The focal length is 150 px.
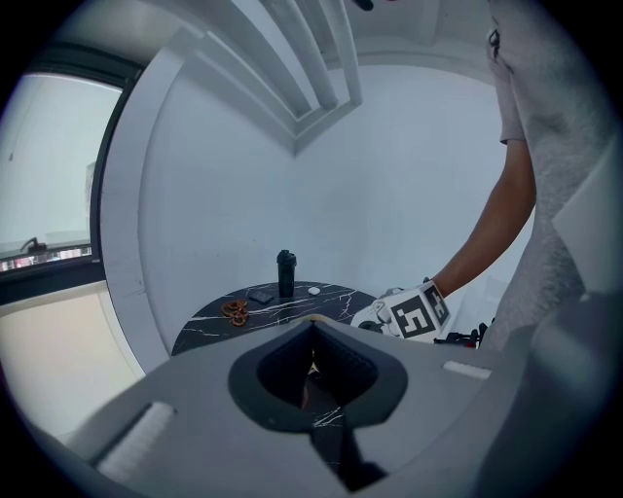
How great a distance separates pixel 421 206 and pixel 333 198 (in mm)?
575

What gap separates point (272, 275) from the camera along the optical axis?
3.046ft

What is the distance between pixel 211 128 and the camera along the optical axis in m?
0.430

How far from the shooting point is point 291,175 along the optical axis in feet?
3.462

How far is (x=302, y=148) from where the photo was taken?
3.377 feet

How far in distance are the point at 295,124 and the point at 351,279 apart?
1.331m

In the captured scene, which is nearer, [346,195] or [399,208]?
[399,208]

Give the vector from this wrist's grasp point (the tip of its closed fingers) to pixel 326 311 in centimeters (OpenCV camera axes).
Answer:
(5.5, 19.7, 43.7)

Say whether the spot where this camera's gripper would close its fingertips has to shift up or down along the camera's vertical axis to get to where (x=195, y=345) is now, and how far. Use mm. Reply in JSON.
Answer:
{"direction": "down", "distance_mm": 214}

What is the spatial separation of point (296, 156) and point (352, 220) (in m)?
0.683

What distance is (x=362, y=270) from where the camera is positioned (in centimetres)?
94.4

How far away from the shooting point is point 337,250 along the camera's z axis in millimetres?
999

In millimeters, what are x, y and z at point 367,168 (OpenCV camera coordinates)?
(375, -526, 866)

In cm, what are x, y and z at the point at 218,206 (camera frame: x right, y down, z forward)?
(-38.4, -17.3, 54.3)

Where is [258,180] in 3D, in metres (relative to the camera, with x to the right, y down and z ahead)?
(-0.288, -0.375, 0.745)

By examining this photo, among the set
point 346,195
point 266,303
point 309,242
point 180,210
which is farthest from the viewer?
point 309,242

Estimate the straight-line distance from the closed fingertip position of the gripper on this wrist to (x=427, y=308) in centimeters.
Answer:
14.9

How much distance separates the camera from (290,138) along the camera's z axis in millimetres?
984

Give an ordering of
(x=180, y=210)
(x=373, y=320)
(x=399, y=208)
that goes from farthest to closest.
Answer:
(x=399, y=208)
(x=180, y=210)
(x=373, y=320)

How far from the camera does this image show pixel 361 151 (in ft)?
2.839

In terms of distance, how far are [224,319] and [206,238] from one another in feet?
1.026

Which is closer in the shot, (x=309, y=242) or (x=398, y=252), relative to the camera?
(x=398, y=252)

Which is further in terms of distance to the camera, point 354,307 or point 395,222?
point 395,222

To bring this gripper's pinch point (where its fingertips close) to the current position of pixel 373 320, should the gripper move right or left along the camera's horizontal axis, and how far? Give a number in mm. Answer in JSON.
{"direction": "right", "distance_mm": 106}

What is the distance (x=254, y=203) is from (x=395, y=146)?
3.150 ft

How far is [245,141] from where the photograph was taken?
614 millimetres

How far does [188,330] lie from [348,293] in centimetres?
69.2
